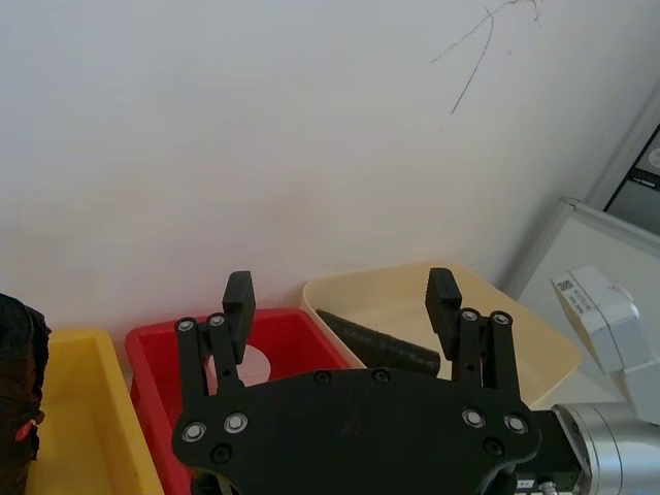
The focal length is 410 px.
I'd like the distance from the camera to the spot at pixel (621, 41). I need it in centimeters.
About 69.9 centimeters from the camera.
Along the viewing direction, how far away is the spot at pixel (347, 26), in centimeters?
Somewhere near 33.9 centimeters.
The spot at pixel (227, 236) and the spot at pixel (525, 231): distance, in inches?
About 31.4 inches.
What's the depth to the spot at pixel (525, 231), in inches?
Roughly 37.3 inches from the viewpoint.
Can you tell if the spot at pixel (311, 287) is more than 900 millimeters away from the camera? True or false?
false
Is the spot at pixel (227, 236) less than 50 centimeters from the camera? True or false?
true
